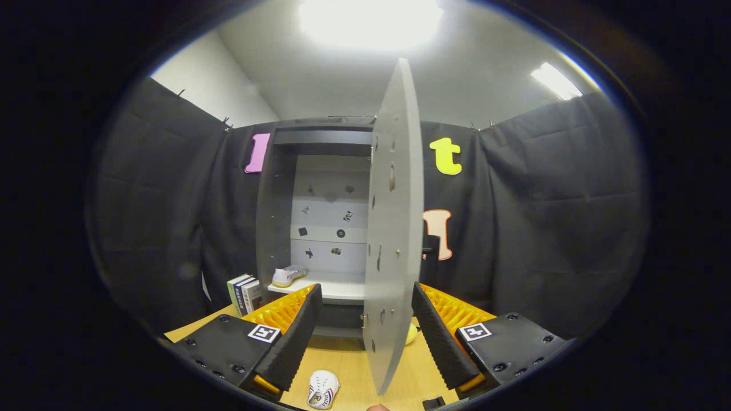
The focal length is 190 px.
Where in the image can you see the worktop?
(348, 365)

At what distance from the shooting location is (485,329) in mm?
55

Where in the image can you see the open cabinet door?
(394, 228)
